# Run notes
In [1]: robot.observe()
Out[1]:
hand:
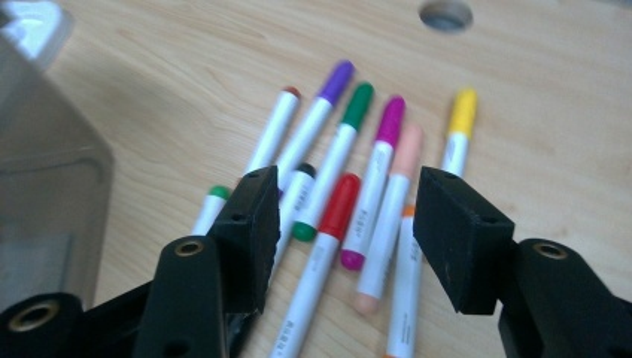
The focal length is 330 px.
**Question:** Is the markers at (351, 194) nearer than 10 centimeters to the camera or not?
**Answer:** no

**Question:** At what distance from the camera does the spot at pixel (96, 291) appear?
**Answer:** 21.0 centimeters

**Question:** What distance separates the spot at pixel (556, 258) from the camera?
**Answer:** 6.6 centimeters

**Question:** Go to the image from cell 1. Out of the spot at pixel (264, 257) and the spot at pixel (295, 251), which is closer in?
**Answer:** the spot at pixel (264, 257)

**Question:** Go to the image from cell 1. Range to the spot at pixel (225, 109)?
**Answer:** 27.2 centimeters

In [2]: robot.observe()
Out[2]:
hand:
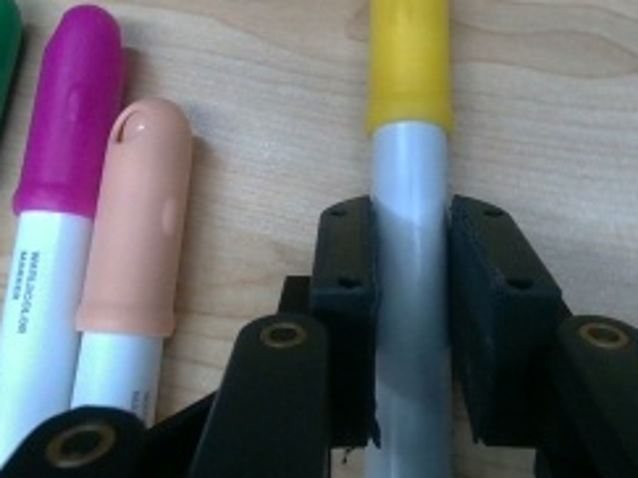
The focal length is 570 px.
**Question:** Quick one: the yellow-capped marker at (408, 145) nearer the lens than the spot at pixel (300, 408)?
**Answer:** no

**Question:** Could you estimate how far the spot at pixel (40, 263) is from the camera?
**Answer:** 11.0 centimeters

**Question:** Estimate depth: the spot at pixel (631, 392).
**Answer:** 5.9 centimeters

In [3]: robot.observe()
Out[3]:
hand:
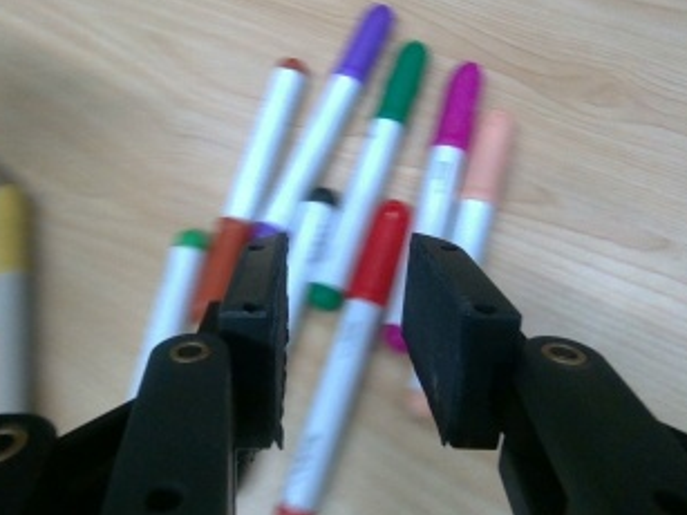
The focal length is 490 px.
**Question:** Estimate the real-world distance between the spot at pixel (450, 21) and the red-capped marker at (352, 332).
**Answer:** 16.9 centimeters

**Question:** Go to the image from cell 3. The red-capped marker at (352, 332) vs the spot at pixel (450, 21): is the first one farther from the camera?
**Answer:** no

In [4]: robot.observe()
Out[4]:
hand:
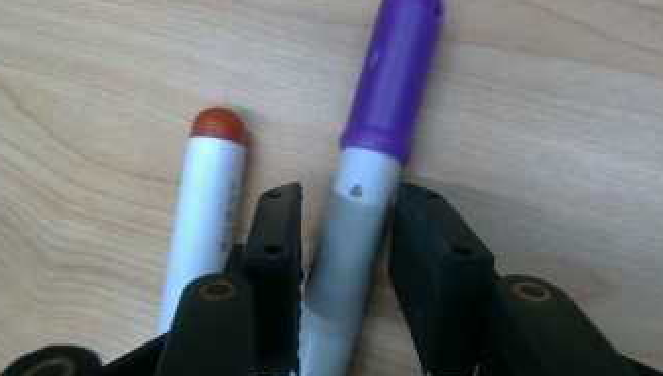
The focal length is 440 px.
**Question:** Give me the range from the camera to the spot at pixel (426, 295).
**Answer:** 7.6 centimeters

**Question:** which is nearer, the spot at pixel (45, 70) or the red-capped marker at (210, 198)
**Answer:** the red-capped marker at (210, 198)

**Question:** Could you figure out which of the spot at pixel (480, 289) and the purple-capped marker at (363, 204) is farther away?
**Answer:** the purple-capped marker at (363, 204)

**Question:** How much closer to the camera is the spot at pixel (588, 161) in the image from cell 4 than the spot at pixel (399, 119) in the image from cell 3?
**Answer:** 11.3 centimeters

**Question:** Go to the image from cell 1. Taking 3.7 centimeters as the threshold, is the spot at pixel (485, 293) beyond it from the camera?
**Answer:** yes

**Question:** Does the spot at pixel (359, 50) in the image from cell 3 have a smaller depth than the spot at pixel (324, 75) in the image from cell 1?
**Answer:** yes

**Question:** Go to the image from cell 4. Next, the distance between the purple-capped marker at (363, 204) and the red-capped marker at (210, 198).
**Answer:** 3.9 centimeters

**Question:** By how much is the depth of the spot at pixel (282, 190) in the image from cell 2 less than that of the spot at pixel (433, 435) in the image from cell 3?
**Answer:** 7.5 centimeters

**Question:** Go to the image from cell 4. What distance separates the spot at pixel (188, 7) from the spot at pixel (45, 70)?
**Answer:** 5.2 centimeters

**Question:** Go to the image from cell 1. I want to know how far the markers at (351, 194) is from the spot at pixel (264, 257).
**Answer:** 13.6 centimeters

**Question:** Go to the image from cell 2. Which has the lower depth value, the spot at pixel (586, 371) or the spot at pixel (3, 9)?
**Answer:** the spot at pixel (586, 371)

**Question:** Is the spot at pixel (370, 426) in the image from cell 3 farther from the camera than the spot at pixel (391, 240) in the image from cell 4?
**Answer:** yes

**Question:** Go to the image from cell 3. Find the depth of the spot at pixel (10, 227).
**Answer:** 21.6 centimeters

